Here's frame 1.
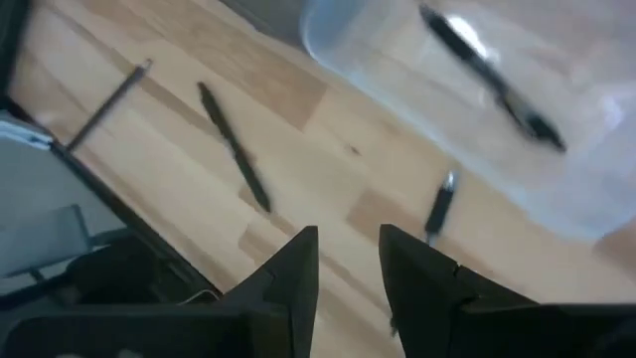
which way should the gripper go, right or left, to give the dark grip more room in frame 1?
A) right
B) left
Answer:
B)
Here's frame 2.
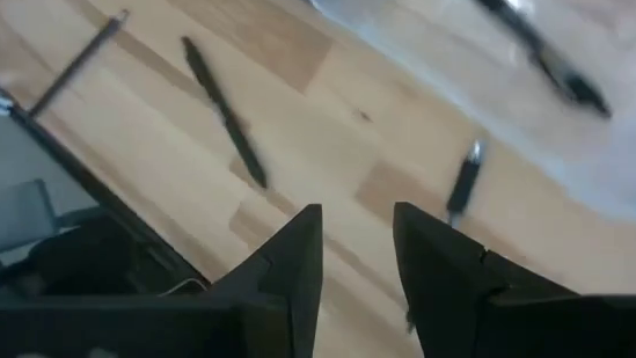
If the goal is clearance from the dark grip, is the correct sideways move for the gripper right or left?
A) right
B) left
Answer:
B)
